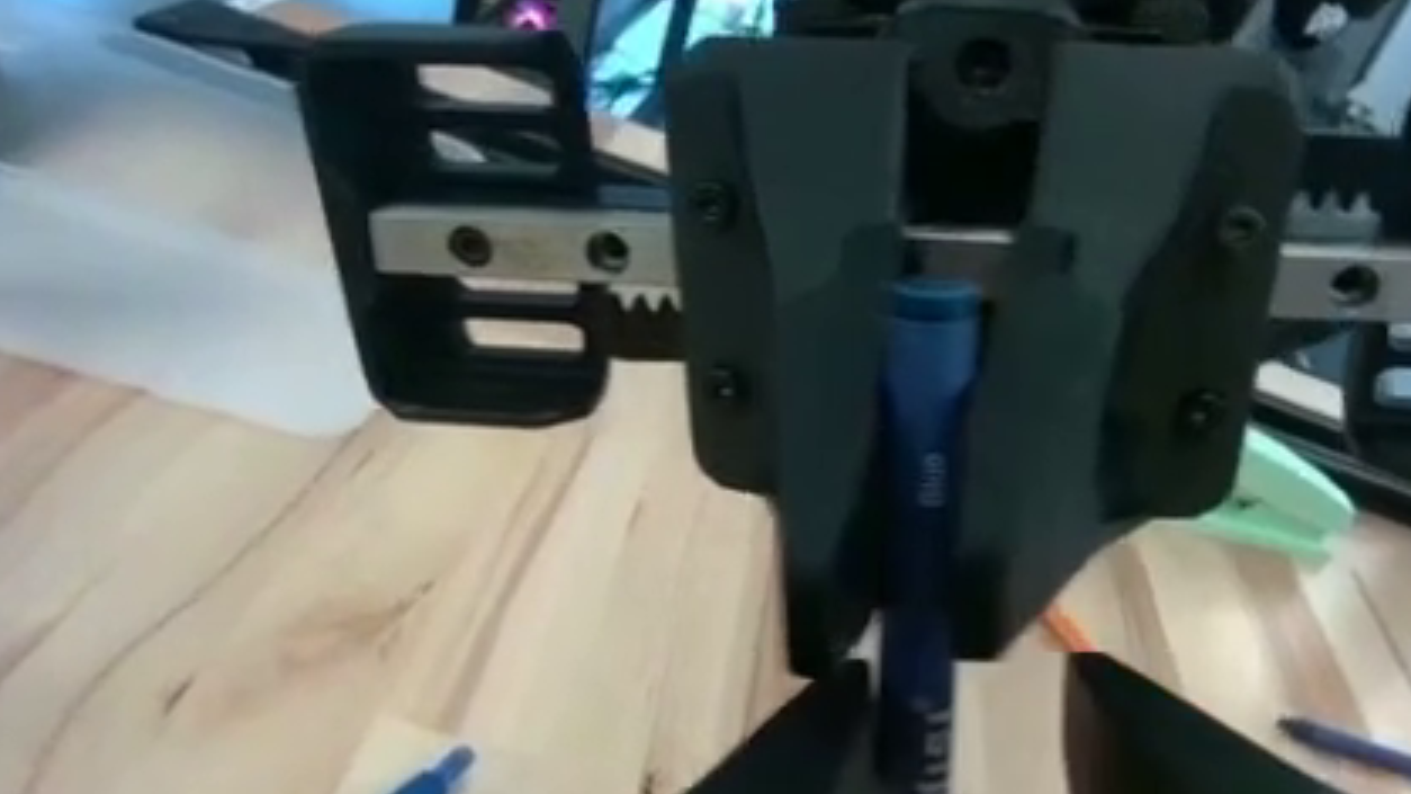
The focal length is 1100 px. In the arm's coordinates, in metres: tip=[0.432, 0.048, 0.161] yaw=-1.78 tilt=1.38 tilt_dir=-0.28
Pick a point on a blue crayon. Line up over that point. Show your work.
Blue crayon: pixel (916, 538)
Where the gripper would land: (966, 705)
Error right in the picture: about -0.013 m
Error up in the picture: about -0.009 m, ignoring height (the point only appears above the landing spot because of the viewpoint)
Picture right, in the arm's axes = (cos(yaw), sin(yaw)) = (cos(-1.78), sin(-1.78)) = (-0.208, -0.978)
Picture up, in the arm's axes = (-sin(yaw), cos(yaw)) = (0.978, -0.208)
Move = error right * picture right + error up * picture up = -0.013 * (-0.208, -0.978) + (-0.009) * (0.978, -0.208) = (-0.006, 0.015) m
Goal = tip + move = (0.432, 0.048) + (-0.006, 0.015) = (0.426, 0.063) m
Length of the move = sqrt((-0.006)^2 + 0.015^2) = 0.016 m
Already lined up (within 0.02 m)? 0.016 < 0.02, so yes
